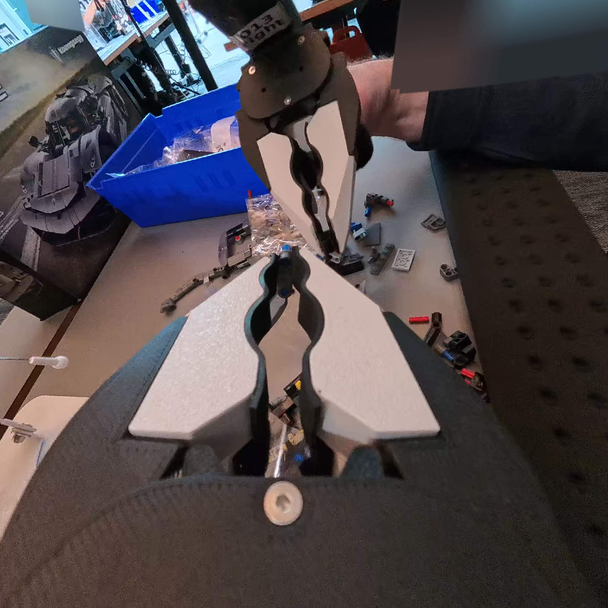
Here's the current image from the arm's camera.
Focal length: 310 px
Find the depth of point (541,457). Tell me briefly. The depth of point (541,457) is 18.8 centimeters.
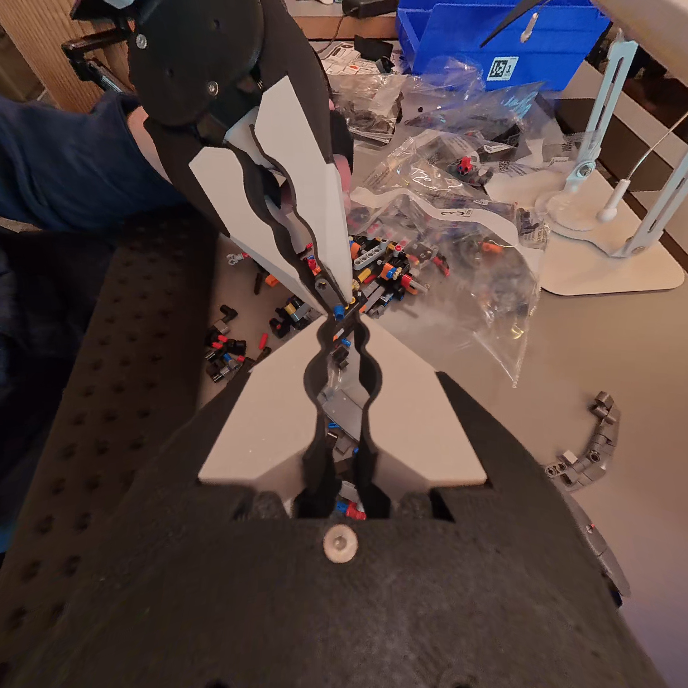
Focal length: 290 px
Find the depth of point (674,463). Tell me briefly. The depth of point (674,463) is 22.0 centimeters.
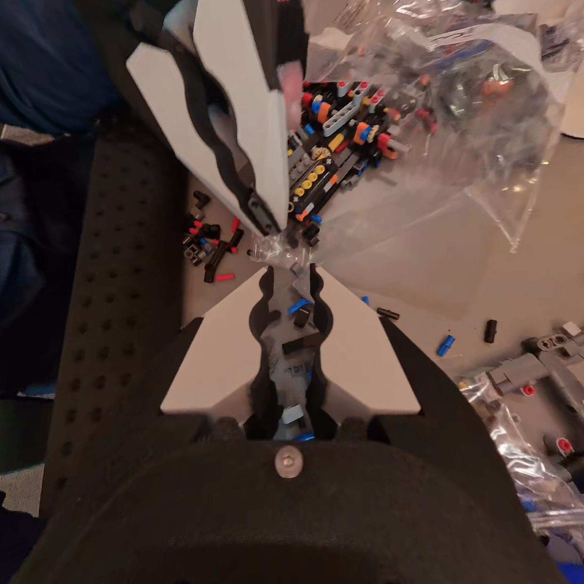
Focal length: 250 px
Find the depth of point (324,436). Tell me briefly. The depth of point (324,436) is 17.0 centimeters.
